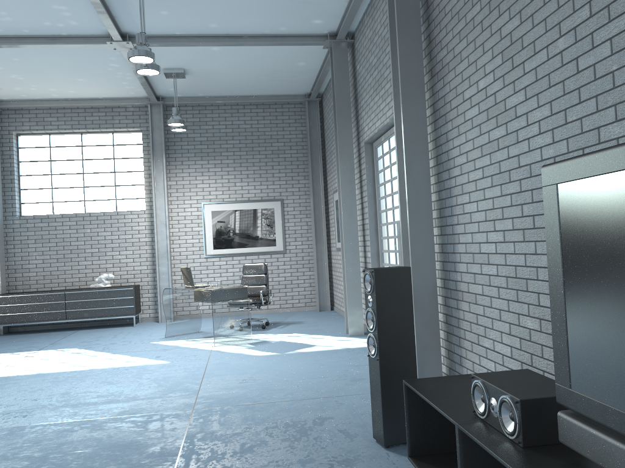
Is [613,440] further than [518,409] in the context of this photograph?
No

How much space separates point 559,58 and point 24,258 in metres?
9.33

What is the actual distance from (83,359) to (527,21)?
19.3ft

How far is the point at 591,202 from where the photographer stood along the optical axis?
148 cm

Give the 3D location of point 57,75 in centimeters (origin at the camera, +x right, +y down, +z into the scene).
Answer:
(-387, -241, 819)

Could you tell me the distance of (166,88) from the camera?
9155mm

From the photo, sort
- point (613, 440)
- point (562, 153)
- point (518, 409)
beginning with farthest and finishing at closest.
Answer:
point (562, 153)
point (518, 409)
point (613, 440)

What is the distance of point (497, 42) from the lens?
332 centimetres

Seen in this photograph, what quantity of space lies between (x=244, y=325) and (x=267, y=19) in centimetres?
388

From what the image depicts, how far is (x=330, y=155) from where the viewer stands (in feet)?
31.1

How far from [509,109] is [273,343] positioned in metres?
4.50

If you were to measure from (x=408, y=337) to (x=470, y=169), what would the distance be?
1331mm

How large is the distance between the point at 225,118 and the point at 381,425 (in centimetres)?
785

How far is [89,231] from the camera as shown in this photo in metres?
9.64

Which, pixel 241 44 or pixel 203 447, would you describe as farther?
pixel 241 44

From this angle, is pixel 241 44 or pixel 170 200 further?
pixel 170 200

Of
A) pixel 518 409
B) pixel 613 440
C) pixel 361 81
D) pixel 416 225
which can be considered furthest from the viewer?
pixel 361 81

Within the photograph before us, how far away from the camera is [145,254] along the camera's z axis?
974 cm

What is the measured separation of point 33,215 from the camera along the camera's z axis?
966 centimetres

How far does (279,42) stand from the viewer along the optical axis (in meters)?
7.09

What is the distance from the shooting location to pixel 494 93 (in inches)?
133

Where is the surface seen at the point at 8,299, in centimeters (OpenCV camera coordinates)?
(-501, 108, 894)

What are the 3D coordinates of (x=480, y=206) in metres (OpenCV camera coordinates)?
(1.14, -0.18, 3.66)
